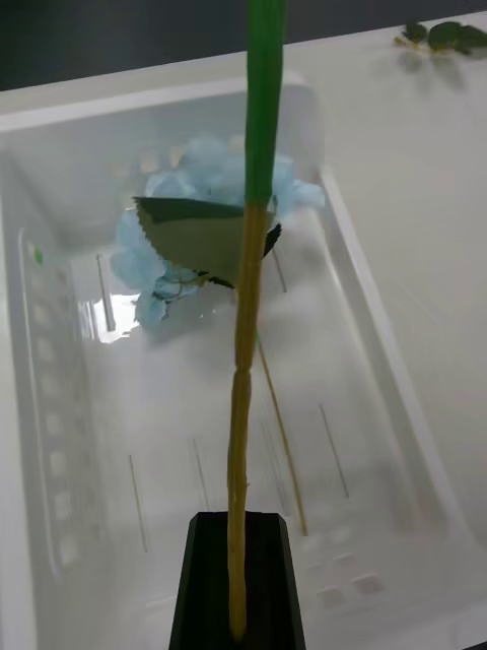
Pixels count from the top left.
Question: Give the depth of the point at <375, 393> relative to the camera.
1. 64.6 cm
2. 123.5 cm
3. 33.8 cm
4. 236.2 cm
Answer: 3

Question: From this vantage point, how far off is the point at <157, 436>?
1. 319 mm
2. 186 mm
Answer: 1

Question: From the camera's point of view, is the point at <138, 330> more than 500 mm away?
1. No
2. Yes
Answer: 1

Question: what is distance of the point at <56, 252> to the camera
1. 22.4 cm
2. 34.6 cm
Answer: 2

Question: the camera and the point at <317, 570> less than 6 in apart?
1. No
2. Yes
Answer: 1

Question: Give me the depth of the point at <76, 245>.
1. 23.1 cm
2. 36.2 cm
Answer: 2

